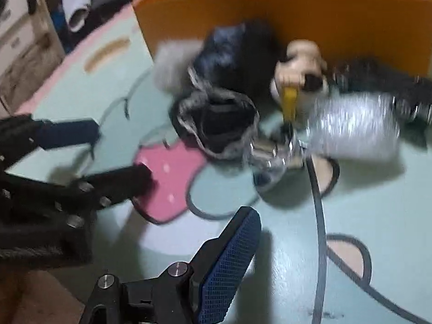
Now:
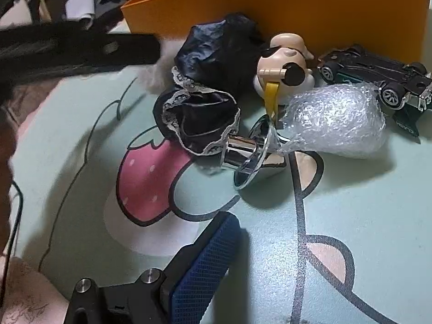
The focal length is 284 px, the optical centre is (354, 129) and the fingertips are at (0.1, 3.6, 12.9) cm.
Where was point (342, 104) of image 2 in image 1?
[362, 113]
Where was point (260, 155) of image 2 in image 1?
[284, 159]
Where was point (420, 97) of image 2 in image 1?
[430, 108]
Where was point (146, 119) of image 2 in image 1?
[159, 118]
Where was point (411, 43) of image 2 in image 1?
[420, 57]
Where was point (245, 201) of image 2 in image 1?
[265, 200]
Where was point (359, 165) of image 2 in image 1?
[372, 169]
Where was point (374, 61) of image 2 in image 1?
[387, 74]
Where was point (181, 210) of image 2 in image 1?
[200, 210]
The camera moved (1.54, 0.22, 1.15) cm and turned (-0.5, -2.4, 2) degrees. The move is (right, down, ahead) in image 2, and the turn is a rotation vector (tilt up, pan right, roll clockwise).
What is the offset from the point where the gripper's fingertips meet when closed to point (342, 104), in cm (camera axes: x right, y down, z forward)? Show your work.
Same point in image 1: (362, 113)
Lens distortion: small
Corrected for the turn = (362, 113) rotated by (0.5, 2.4, -2) degrees = (373, 110)
Shift in x = 373 − 342 = 31 px
Pixels from centre = 373 − 354 = 19 px
Depth = (focal length × move right − pixels from centre × move ahead) / shift = (284 × 1.54 − 19 × 1.15) / 31 = (437.36 − 21.85) / 31 = 415.51 / 31 = 13.4 cm
Right of the camera = (x − centre x) × depth / focal length = (342 − 354) × 13.4 / 284 = -0.6 cm
Down from the camera = (y − centre y) × depth / focal length = (104 − 129) × 13.4 / 284 = -1.2 cm
From the fingertips = (right, down, depth) − fingertips = (-0.6, -1.2, 13.4) − (0.1, 3.6, 12.9) = (-0.7, -4.8, 0.5) cm
Between the fingers? no
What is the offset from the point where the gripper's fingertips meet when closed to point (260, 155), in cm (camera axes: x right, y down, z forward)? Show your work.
Same point in image 1: (284, 159)
Lens distortion: small
Corrected for the turn = (284, 159) rotated by (0.5, 2.4, -2) degrees = (298, 158)
Shift in x = 298 − 260 = 38 px
Pixels from centre = 298 − 354 = -56 px
Depth = (focal length × move right − pixels from centre × move ahead) / shift = (284 × 1.54 − (-56) × 1.15) / 38 = (437.36 − (-64.4)) / 38 = 501.76 / 38 = 13.2 cm
Right of the camera ≈ -4.6 cm
Down from the camera ≈ 1.3 cm
From the fingertips = (right, down, depth) − fingertips = (-4.6, 1.3, 13.2) − (0.1, 3.6, 12.9) = (-4.7, -2.3, 0.3) cm
Between the fingers? no
